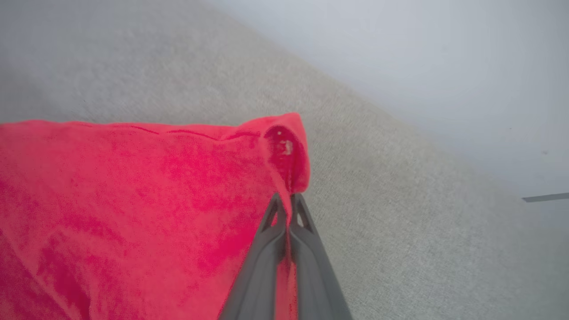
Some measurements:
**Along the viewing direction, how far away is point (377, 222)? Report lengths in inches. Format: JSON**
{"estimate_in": 8.6}

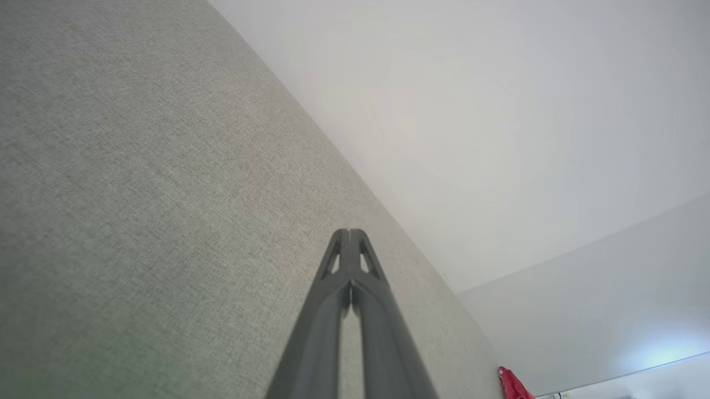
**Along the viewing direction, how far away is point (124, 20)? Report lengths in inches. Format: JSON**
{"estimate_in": 8.9}

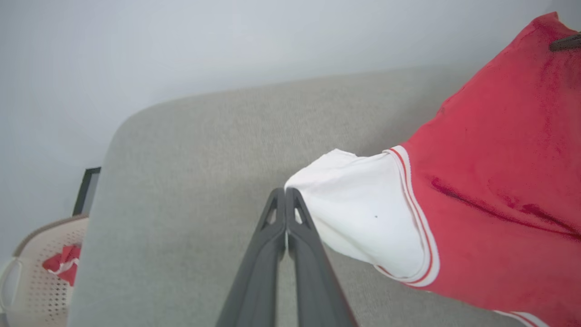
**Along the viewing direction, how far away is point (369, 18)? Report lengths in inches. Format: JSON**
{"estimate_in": 17.9}

